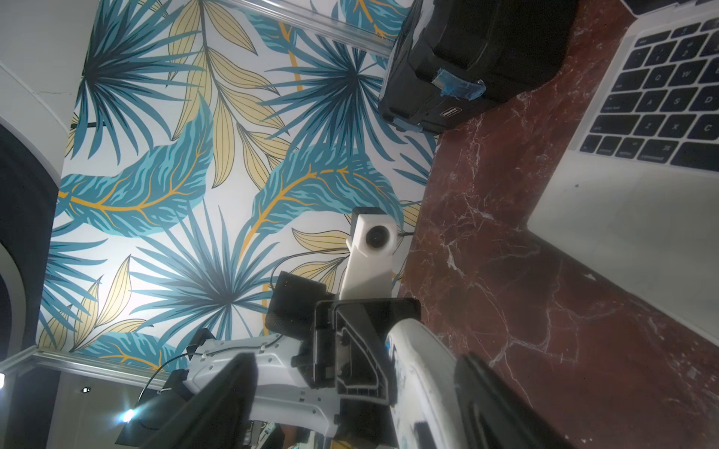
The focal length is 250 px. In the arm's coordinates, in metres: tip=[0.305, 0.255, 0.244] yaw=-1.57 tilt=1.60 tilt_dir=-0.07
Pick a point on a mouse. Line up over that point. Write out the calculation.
Mouse: pixel (420, 369)
Spot straight below the gripper: (444, 388)
Offset right in the image ≈ -0.008 m
Offset up in the image ≈ 0.013 m
Image right, in the arm's axes = (cos(yaw), sin(yaw)) = (cos(-1.57), sin(-1.57)) = (0.001, -1.000)
Image up, in the arm's axes = (-sin(yaw), cos(yaw)) = (1.000, 0.001)
Move = offset right × image right + offset up × image up = -0.008 × (0.001, -1.000) + 0.013 × (1.000, 0.001) = (0.013, 0.008) m
Target = tip + move = (0.305, 0.255) + (0.013, 0.008) = (0.318, 0.263) m
Distance to move = √(0.013² + 0.008²) = 0.015 m
Already lined up (within 0.02 m)? 0.015 < 0.02, so yes
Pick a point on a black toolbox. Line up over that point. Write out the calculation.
Black toolbox: pixel (478, 50)
Spot straight below the gripper: (444, 388)
Offset right in the image ≈ 0.190 m
Offset up in the image ≈ 0.305 m
Image right, in the arm's axes = (cos(yaw), sin(yaw)) = (cos(-1.57), sin(-1.57)) = (0.001, -1.000)
Image up, in the arm's axes = (-sin(yaw), cos(yaw)) = (1.000, 0.001)
Move = offset right × image right + offset up × image up = 0.190 × (0.001, -1.000) + 0.305 × (1.000, 0.001) = (0.305, -0.190) m
Target = tip + move = (0.305, 0.255) + (0.305, -0.190) = (0.610, 0.065) m
Distance to move = √(0.305² + (-0.190)²) = 0.359 m
Already lined up (within 0.02 m)? 0.359 ≥ 0.02, so no
